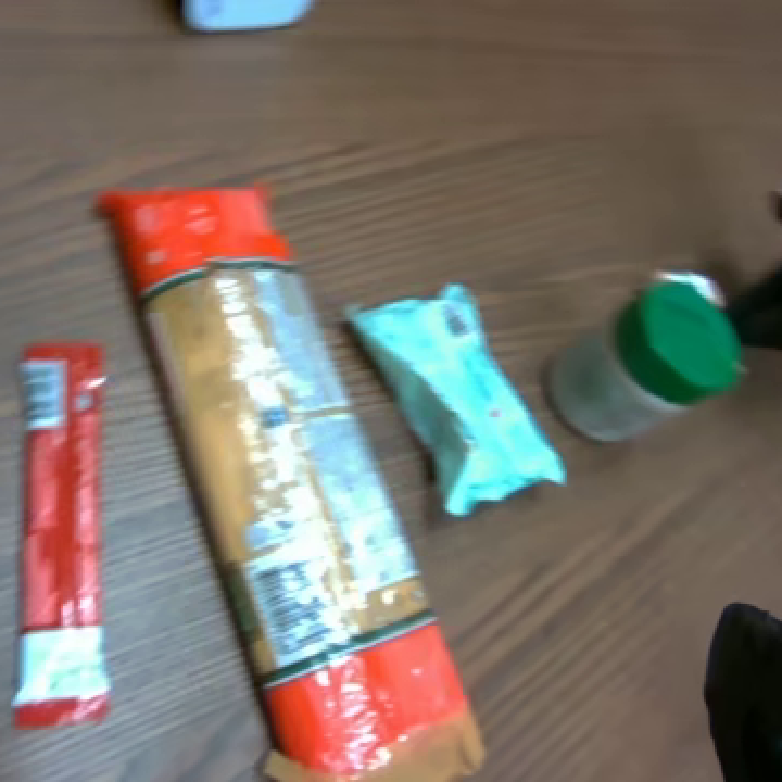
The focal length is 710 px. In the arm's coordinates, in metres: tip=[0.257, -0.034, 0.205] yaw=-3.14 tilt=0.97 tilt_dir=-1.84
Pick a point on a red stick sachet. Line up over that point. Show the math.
Red stick sachet: pixel (61, 533)
Going straight down, the gripper lands at: (114, 706)
Error right in the picture ≈ -0.031 m
Error up in the picture ≈ 0.063 m
Picture right, in the arm's axes = (cos(yaw), sin(yaw)) = (cos(-3.14), sin(-3.14)) = (-1.000, -0.002)
Picture up, in the arm's axes = (-sin(yaw), cos(yaw)) = (0.002, -1.000)
Move = error right × picture right + error up × picture up = -0.031 × (-1.000, -0.002) + 0.063 × (0.002, -1.000) = (0.031, -0.063) m
New position = tip + move = (0.257, -0.034) + (0.031, -0.063) = (0.288, -0.097) m
Distance to move = √(0.031² + (-0.063)²) = 0.070 m
Lined up to begin with (within 0.02 m)? 0.070 ≥ 0.02, so no
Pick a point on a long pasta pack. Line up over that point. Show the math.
Long pasta pack: pixel (281, 500)
Going straight down, the gripper lands at: (114, 706)
Error right in the picture ≈ 0.055 m
Error up in the picture ≈ 0.082 m
Picture right, in the arm's axes = (cos(yaw), sin(yaw)) = (cos(-3.14), sin(-3.14)) = (-1.000, -0.002)
Picture up, in the arm's axes = (-sin(yaw), cos(yaw)) = (0.002, -1.000)
Move = error right × picture right + error up × picture up = 0.055 × (-1.000, -0.002) + 0.082 × (0.002, -1.000) = (-0.055, -0.082) m
New position = tip + move = (0.257, -0.034) + (-0.055, -0.082) = (0.202, -0.116) m
Distance to move = √((-0.055)² + (-0.082)²) = 0.099 m
Lined up to begin with (within 0.02 m)? 0.099 ≥ 0.02, so no
